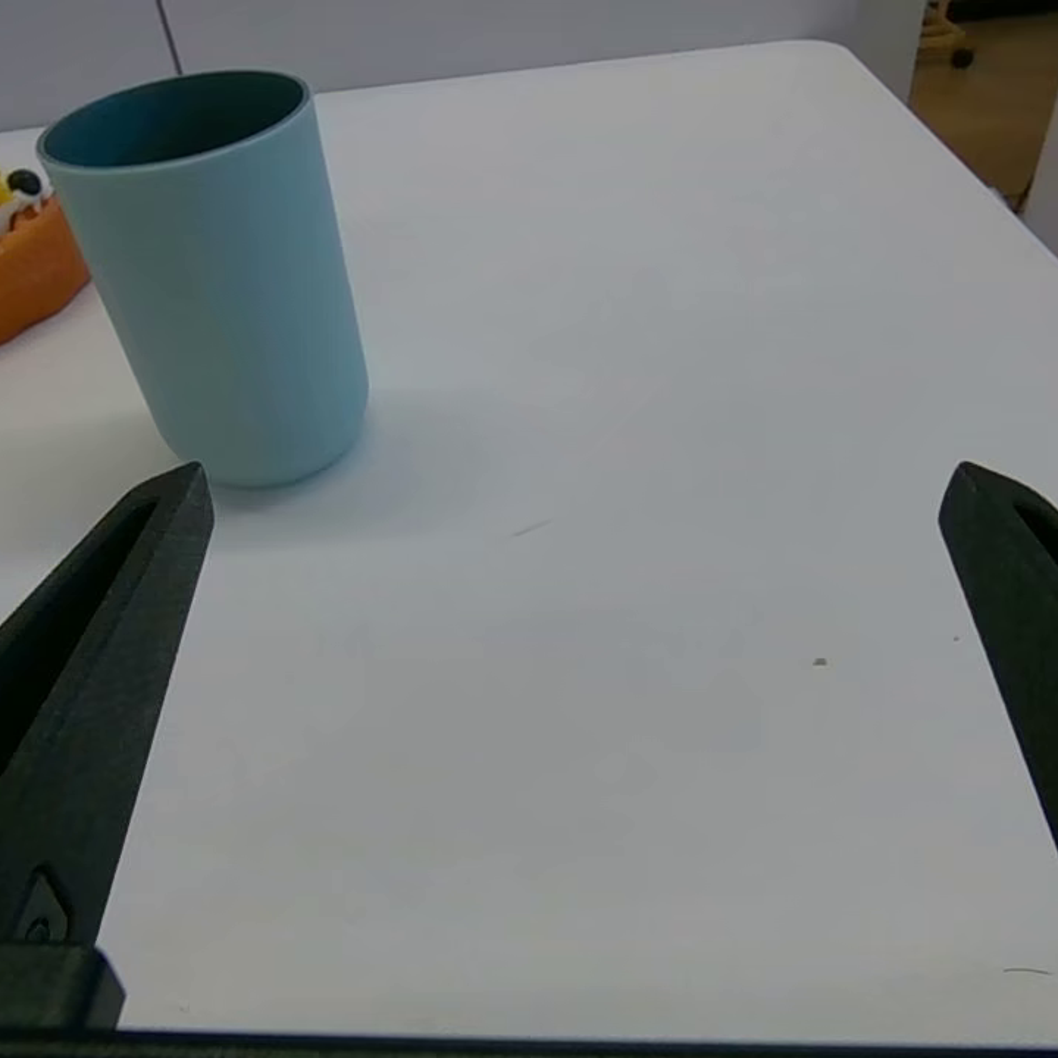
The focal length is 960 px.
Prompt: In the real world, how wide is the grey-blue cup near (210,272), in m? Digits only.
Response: 0.079

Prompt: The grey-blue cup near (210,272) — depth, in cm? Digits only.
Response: 28.9

